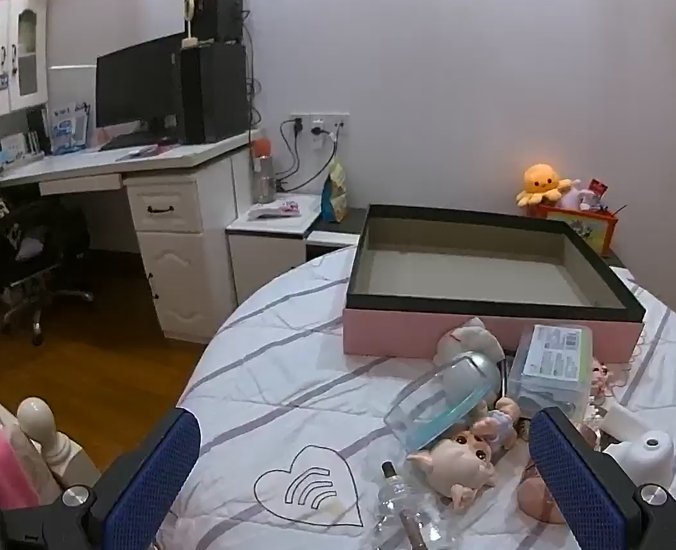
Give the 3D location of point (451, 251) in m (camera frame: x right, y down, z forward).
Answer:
(0.152, -0.033, 0.517)

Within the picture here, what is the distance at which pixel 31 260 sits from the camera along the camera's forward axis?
1380mm

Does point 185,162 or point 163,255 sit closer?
point 185,162

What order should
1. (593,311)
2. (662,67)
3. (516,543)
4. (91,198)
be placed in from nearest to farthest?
(516,543)
(593,311)
(662,67)
(91,198)

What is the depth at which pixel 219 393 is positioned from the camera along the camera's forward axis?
29.6 centimetres

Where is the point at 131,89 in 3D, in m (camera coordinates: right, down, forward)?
(-0.919, -0.826, 1.449)

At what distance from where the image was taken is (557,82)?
122.8 cm

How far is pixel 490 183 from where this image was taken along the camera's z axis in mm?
1479

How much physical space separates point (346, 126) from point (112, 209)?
1397mm

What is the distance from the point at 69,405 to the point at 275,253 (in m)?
0.970

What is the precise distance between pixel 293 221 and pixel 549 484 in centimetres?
136.8

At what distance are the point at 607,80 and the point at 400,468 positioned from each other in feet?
5.366

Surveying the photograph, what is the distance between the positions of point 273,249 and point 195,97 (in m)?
0.627

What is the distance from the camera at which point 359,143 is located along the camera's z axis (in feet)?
5.044

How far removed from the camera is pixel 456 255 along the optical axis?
0.510m

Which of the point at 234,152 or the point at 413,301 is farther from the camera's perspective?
the point at 234,152

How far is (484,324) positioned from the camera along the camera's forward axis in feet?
1.019

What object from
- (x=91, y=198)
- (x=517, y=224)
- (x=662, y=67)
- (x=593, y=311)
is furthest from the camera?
(x=91, y=198)

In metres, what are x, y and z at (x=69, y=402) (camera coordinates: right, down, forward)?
(-0.999, 0.451, 1.166)

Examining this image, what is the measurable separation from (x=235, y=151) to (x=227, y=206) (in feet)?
0.705

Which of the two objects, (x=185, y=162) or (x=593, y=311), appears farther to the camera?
(x=185, y=162)

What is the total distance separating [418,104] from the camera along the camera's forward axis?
1412mm

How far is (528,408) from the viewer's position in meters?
0.240
